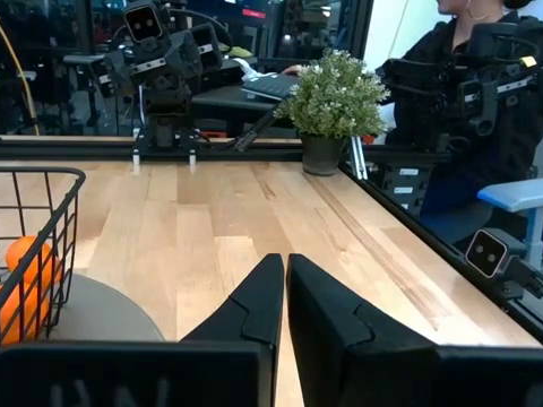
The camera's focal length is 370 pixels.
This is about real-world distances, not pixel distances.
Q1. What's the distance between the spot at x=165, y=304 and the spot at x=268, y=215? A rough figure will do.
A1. ~0.25 meters

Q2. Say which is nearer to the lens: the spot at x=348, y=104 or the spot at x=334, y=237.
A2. The spot at x=334, y=237

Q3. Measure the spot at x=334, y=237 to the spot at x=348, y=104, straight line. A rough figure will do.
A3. ~0.25 meters

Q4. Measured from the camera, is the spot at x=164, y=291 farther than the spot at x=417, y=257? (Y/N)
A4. N

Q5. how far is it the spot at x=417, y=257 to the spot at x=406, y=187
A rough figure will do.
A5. ~0.44 meters

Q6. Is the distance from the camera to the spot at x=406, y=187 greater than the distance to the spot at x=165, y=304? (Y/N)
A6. Y

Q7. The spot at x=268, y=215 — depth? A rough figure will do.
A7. ~0.56 meters

